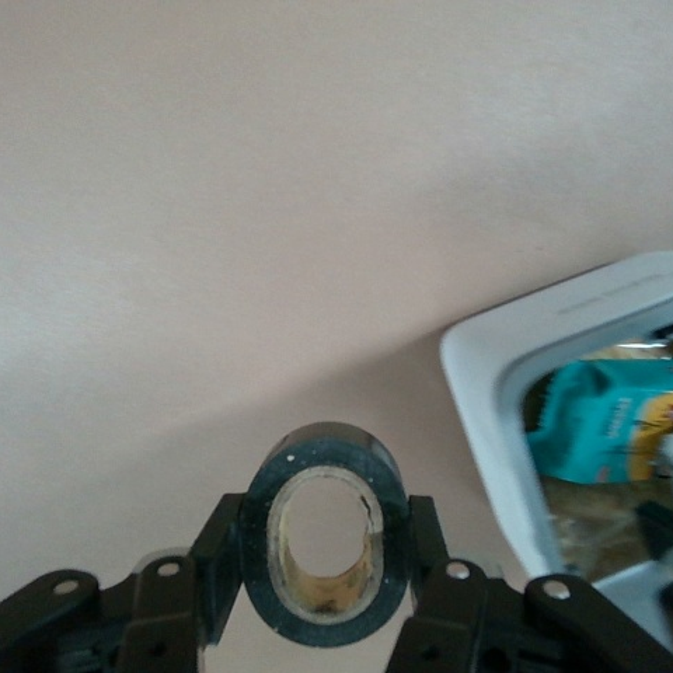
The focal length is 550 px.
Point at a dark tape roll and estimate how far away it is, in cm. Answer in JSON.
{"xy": [314, 610], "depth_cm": 14.0}
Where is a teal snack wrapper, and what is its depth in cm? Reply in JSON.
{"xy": [610, 410], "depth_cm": 21.1}
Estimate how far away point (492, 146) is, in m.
0.299
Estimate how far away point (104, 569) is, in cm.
32.7
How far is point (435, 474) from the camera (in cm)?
33.1
